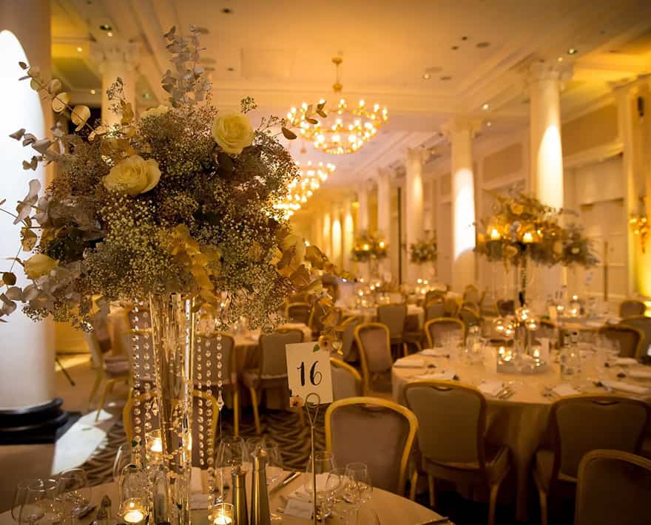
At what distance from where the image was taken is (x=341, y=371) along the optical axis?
127 inches

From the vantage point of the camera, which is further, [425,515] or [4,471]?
[4,471]

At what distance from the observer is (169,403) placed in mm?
1453

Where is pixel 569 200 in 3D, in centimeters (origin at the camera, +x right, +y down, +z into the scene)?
(522, -134, 1151)

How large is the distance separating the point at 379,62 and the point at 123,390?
613 cm

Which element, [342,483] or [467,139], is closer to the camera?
[342,483]

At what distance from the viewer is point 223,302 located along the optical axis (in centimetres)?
150

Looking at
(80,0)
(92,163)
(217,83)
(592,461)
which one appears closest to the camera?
(92,163)

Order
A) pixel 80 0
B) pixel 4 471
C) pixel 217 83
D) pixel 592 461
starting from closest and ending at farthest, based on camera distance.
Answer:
pixel 592 461
pixel 4 471
pixel 80 0
pixel 217 83

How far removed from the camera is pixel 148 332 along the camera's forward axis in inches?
106

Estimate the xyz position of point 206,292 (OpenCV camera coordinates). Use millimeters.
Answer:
(-284, 71, 1281)

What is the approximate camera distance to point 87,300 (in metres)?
1.37

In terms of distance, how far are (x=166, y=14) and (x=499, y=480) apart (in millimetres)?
6468

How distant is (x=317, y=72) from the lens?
29.8 ft

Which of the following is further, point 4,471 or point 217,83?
point 217,83

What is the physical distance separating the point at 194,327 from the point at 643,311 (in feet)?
25.9

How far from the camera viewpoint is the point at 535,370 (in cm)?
394

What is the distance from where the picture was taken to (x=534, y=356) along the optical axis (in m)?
4.18

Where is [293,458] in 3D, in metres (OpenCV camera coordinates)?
(-0.26, 1.57, 4.31)

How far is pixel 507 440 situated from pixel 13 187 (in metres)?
4.05

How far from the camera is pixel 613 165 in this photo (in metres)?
10.3

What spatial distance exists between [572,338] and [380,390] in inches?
109

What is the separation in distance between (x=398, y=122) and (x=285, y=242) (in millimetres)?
10244
